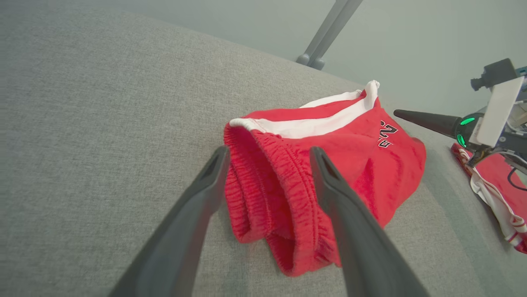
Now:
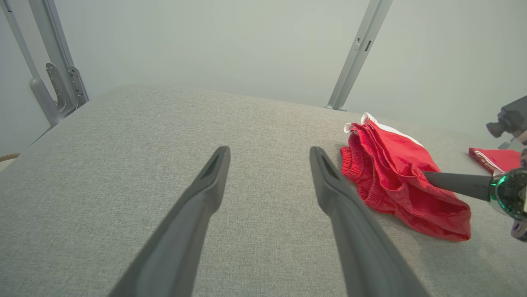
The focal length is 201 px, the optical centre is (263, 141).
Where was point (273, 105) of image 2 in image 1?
[229, 56]
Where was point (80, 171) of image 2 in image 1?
out of view
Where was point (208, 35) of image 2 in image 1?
out of view
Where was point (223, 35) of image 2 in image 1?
out of view
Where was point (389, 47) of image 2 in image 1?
out of view
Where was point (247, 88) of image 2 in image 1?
[199, 12]
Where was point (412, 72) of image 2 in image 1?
[409, 29]
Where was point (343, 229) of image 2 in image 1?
on the gripper
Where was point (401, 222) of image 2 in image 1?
hidden
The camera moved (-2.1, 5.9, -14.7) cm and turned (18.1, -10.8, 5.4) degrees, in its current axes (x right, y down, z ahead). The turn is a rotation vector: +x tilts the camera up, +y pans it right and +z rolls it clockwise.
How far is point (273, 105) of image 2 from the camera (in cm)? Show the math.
Same point in image 1: (229, 56)
Lens distortion: small
Corrected for the turn = (229, 56) rotated by (-18.1, 10.8, -5.4) degrees = (264, 126)
Parallax in y = 126 - 105 = 21 px
Pixels from centre = 126 - 141 = -15 px
Depth = (focal length * move down - pixels from centre * move ahead) / parallax = (201 * 5.9 - (-15) * (-14.7)) / 21 = (1185.9 - 220.5) / 21 = 965.4 / 21 = 46.0 cm
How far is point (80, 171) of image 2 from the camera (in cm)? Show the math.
Same point in image 1: out of view, so can't triangulate
Depth ≈ 24.8 cm
